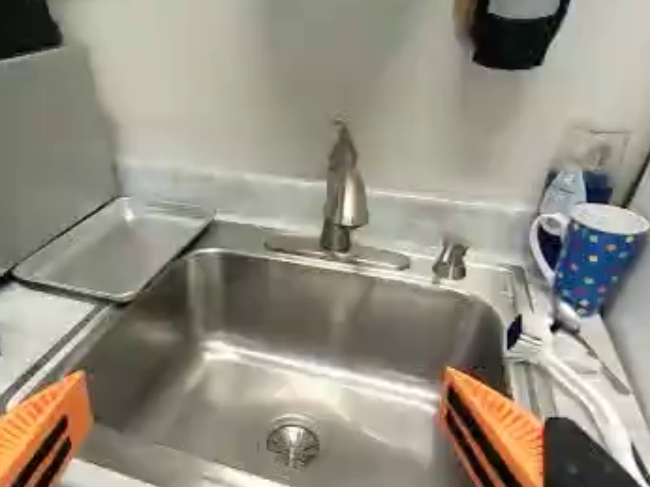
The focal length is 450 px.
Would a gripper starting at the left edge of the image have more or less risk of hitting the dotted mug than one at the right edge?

Less.

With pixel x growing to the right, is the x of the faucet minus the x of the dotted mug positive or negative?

Negative.

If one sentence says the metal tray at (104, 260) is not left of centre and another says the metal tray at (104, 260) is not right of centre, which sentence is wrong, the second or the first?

The first.

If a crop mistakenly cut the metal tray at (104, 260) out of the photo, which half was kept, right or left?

Right.

